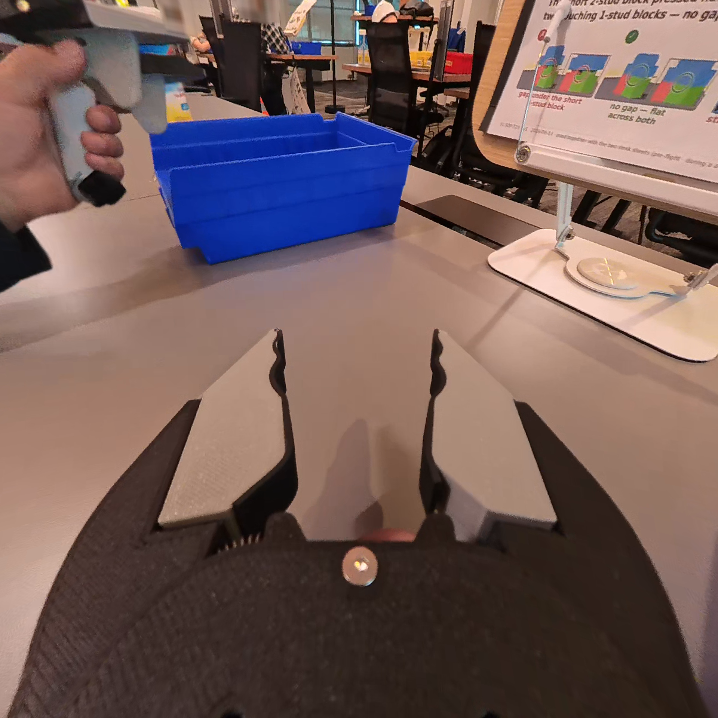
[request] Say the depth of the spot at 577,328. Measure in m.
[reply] The estimated depth of the spot at 577,328 from the camera is 0.29m.
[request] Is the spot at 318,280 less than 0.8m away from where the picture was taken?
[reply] Yes.
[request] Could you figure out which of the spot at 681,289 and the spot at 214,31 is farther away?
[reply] Given the spot at 681,289 and the spot at 214,31, the farther one from the lens is the spot at 214,31.
